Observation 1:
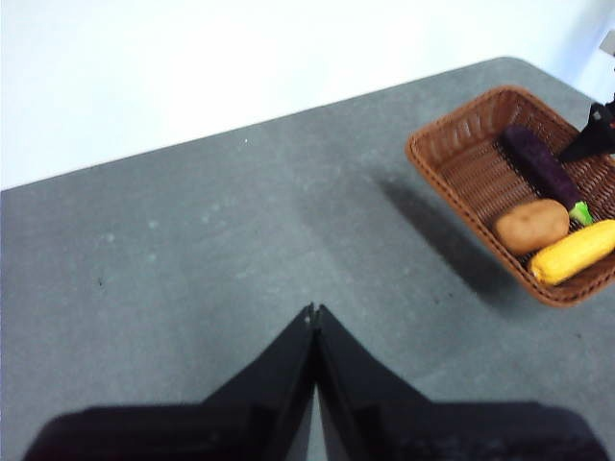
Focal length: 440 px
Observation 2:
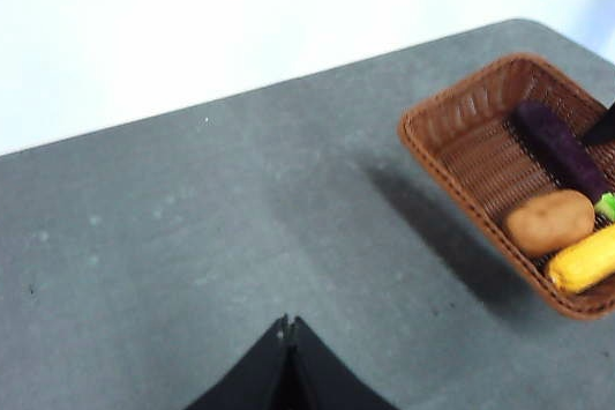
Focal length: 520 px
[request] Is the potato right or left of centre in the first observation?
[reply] right
